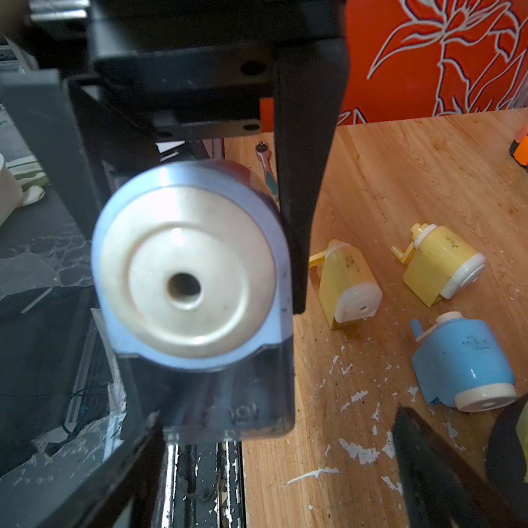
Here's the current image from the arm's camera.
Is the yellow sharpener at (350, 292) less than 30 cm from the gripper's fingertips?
Yep
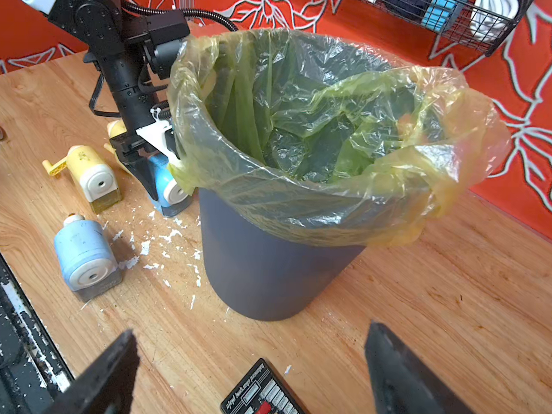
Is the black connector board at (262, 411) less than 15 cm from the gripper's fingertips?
Nope
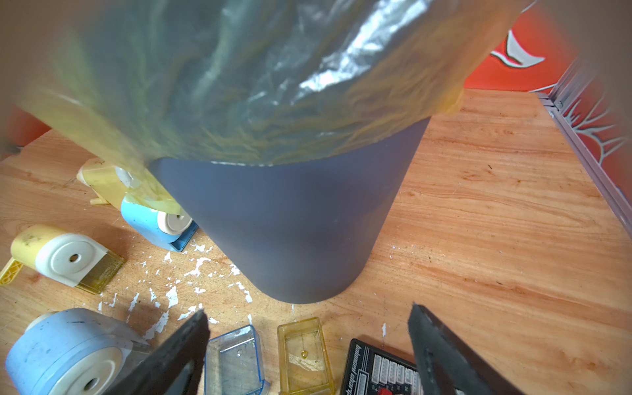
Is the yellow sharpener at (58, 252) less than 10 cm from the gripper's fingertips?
Nope
